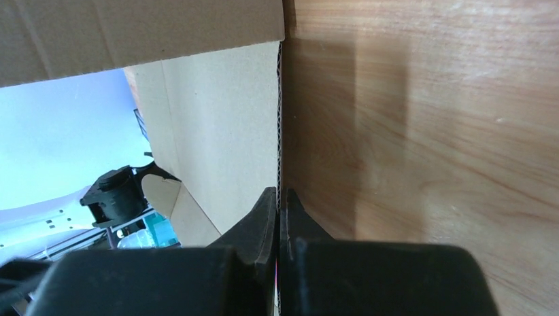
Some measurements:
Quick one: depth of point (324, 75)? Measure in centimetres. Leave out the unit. 13.3
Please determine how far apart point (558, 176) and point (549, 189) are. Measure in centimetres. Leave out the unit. 0.5
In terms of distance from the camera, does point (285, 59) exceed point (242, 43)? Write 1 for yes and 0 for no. 1
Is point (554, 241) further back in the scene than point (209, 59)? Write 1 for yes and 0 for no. 0
